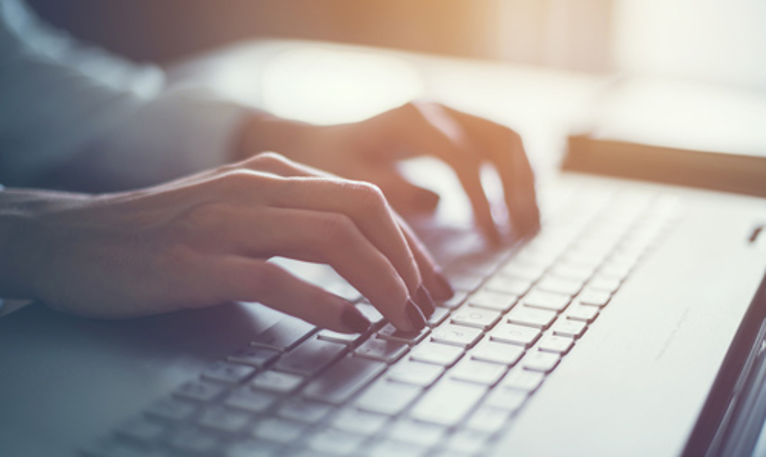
Does the point at (6, 203) or the keyboard key at (343, 379) sit farther from the camera?
the point at (6, 203)
Need depth of the point at (682, 333) from the camera. A rough figure will do. Write numbers in words.
forty-one centimetres
Camera-wise, the point at (419, 336) or the point at (419, 121), which is closer?
the point at (419, 336)
Measure the straight-line distance from the point at (682, 333) to the keyboard key at (343, 379). A rough figure will do. Write numbers in words.
twelve centimetres
